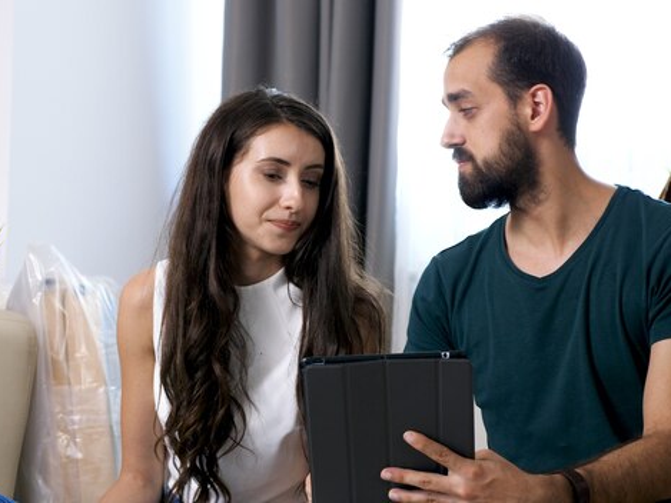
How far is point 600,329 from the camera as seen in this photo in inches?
55.4

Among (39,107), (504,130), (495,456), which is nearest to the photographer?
(495,456)

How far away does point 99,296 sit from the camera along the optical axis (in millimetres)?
2360

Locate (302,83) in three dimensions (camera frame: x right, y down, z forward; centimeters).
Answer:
(-8, -42, 291)

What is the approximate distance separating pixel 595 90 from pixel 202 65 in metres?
1.06

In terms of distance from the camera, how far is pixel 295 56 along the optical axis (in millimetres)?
2910

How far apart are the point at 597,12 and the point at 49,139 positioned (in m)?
1.29

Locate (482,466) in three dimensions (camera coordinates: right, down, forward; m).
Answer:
(0.15, 0.21, 1.16)

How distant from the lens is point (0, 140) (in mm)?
2605

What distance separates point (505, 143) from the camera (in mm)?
1500

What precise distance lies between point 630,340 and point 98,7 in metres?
1.86

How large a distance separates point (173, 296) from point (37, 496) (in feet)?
2.41

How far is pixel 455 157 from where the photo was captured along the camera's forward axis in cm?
154

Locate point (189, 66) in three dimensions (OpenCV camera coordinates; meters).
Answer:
(-0.39, -0.49, 3.12)

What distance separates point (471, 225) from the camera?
2747 millimetres

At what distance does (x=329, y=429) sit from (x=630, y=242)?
0.48 m

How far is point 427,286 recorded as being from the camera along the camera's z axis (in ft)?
5.23

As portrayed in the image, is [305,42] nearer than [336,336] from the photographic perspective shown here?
No

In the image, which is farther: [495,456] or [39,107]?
[39,107]

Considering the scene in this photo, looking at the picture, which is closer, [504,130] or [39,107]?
[504,130]

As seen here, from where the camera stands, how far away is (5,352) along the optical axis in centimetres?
208

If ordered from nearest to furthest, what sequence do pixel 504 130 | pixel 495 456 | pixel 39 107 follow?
pixel 495 456 → pixel 504 130 → pixel 39 107

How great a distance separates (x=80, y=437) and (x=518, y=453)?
101 cm
